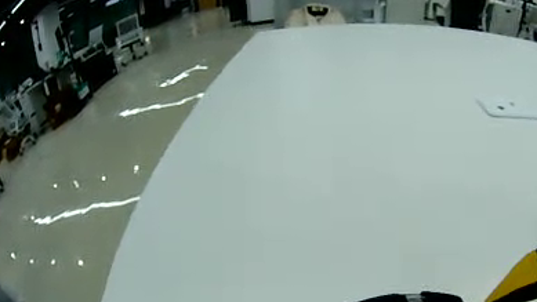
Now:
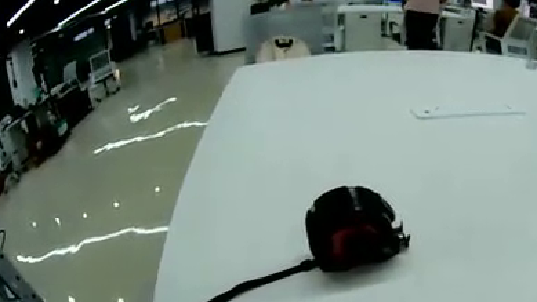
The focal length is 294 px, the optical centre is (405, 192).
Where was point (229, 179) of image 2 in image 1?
[203, 192]
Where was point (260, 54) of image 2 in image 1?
[290, 20]
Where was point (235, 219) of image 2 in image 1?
[198, 271]
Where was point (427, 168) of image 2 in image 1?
[512, 203]
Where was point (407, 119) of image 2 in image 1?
[475, 116]
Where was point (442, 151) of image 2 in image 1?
[528, 173]
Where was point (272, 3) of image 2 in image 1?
out of view
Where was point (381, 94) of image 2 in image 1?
[436, 77]
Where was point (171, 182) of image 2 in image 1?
hidden
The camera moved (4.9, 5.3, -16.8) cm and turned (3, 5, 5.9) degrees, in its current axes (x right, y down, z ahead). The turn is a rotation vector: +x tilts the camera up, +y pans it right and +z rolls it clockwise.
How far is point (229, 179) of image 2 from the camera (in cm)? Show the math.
Same point in image 1: (203, 192)
Lens distortion: too large to triangulate
Depth ≈ 39.1 cm
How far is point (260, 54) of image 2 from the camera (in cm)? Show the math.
Same point in image 1: (290, 20)
Lens distortion: too large to triangulate
Depth ≈ 131.9 cm
